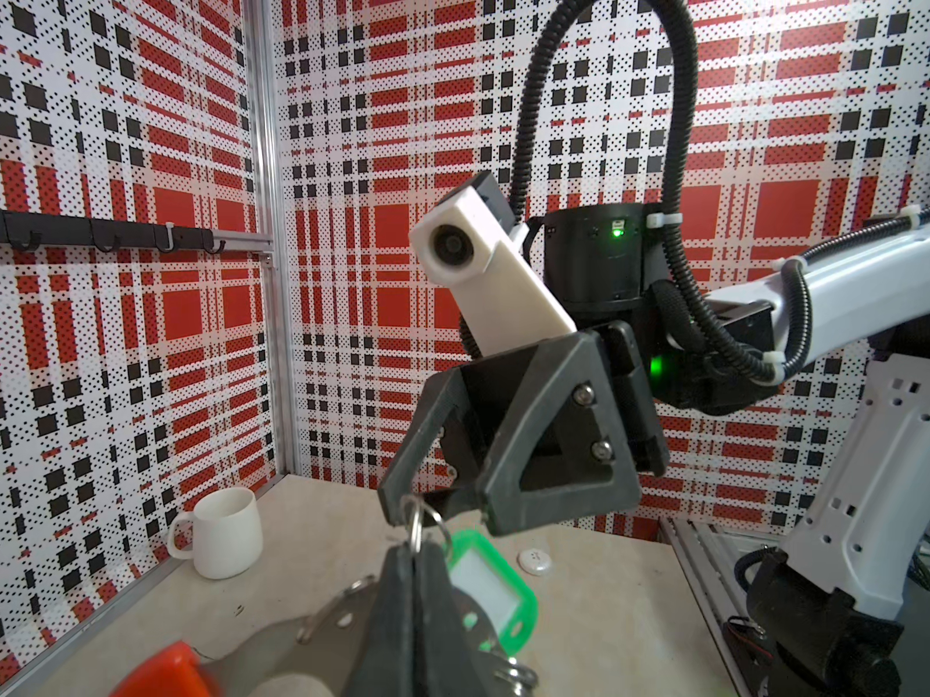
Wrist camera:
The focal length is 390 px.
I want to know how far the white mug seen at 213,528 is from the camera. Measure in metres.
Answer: Roughly 0.537 m.
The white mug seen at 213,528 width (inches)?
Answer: Roughly 5.6 in.
